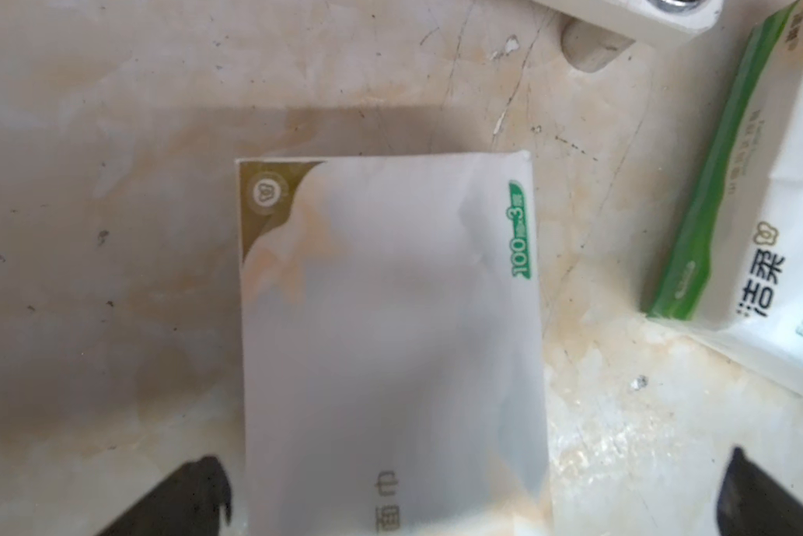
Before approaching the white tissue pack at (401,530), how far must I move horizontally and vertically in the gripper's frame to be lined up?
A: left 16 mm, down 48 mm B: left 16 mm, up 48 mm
A: left 16 mm, down 48 mm
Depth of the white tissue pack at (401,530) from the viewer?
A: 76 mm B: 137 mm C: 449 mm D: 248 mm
B: 137 mm
